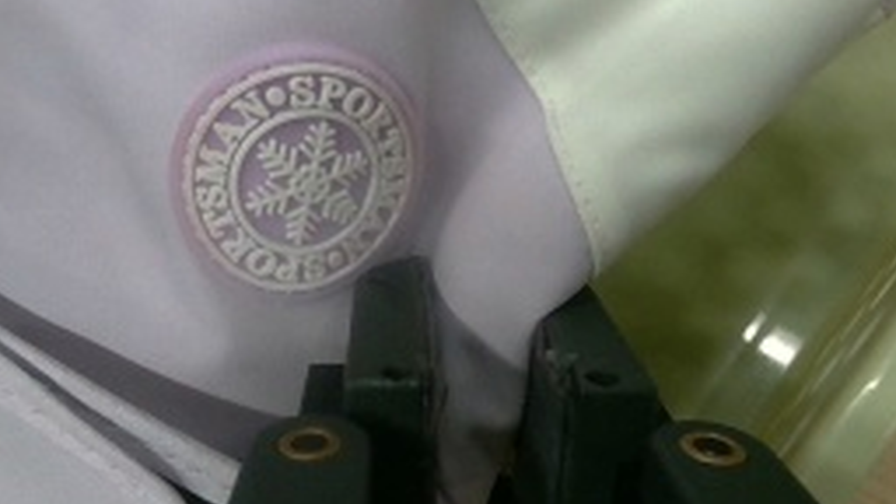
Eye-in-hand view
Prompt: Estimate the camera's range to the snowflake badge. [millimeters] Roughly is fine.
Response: 90 mm.

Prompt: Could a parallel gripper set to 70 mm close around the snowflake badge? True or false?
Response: True.

